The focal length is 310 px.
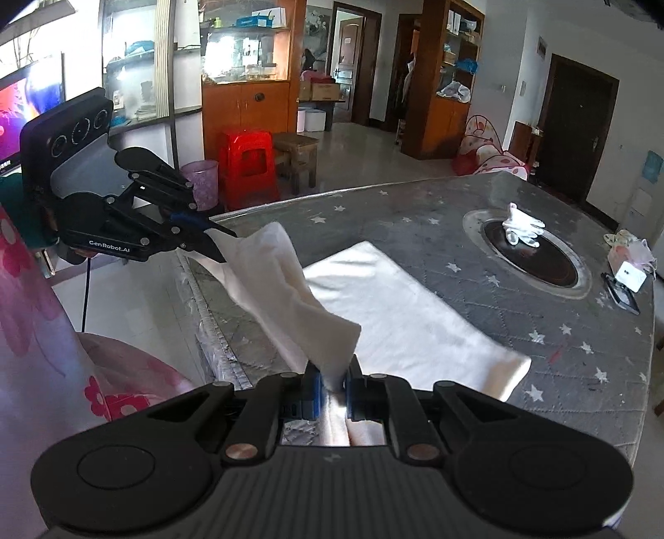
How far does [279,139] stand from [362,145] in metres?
1.818

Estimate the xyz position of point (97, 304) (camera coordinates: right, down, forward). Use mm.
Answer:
(-1155, 87, 1193)

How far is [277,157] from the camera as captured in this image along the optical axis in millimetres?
1984

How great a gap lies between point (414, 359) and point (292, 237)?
0.863 ft

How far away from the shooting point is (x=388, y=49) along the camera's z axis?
143.81 inches

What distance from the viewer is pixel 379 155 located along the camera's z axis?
3208 millimetres

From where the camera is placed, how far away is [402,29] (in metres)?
3.296

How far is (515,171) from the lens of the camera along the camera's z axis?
2450 mm

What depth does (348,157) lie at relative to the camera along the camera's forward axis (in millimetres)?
3041

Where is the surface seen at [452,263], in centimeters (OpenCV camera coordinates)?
(18.8, -3.6, 45.3)

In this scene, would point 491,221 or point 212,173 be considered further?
point 212,173

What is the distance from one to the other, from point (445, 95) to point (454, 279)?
3583 millimetres

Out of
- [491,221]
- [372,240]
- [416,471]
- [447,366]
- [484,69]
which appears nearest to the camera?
[416,471]

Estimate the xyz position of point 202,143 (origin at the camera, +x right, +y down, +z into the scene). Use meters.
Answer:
(-0.842, -0.934, 1.727)

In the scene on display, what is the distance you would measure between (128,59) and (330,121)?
3257 mm

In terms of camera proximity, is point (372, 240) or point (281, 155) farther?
point (281, 155)

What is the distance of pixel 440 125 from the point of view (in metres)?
3.113

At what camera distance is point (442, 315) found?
35.5 cm

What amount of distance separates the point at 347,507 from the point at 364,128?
4.965m

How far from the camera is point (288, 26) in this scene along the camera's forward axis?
1.613 metres

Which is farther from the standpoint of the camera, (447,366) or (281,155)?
(281,155)

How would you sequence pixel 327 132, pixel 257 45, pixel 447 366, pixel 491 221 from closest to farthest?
pixel 447 366, pixel 491 221, pixel 257 45, pixel 327 132

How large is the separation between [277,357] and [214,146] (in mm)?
1973
